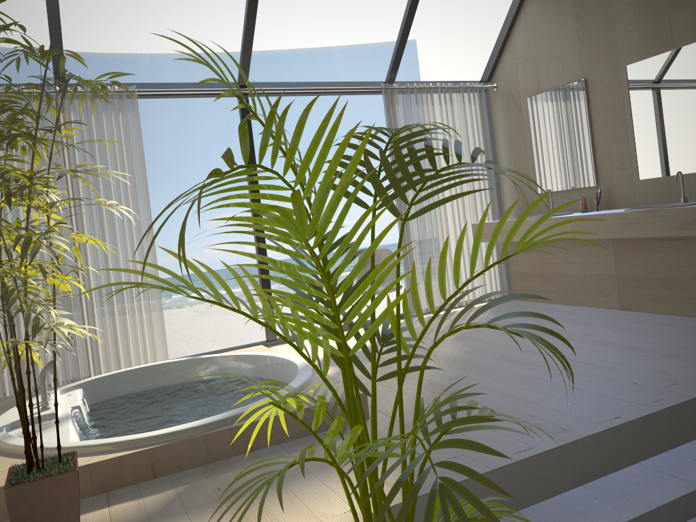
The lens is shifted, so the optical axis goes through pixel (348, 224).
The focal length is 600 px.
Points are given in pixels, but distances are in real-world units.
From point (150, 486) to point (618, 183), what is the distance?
395 centimetres

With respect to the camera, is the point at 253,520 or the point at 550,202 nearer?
the point at 253,520

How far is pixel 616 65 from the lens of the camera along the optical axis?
4595mm

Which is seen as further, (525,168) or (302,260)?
(302,260)

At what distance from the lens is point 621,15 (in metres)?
4.51

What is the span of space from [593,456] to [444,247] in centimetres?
164

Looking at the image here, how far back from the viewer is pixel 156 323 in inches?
175

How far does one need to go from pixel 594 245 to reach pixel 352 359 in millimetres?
3973

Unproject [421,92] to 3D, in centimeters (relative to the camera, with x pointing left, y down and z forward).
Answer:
(-66, -120, 547)

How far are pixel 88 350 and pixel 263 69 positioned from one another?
40.0ft

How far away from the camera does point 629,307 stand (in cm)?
457

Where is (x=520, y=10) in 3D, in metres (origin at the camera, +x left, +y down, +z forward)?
(-1.56, -1.94, 5.44)

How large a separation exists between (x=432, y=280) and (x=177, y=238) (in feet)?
34.1

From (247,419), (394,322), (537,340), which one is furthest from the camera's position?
(247,419)

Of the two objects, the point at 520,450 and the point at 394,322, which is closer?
the point at 394,322

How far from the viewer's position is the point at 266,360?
3.75 metres

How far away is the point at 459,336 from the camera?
438cm

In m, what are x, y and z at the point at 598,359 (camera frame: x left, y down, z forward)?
(-1.40, 0.75, 3.36)

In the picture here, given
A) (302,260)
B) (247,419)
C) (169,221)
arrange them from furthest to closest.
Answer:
(302,260) > (169,221) > (247,419)

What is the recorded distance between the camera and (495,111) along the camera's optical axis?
5.88 meters

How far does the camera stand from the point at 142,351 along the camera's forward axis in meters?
4.39

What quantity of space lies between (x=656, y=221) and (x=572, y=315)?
3.68 ft

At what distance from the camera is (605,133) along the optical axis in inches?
187
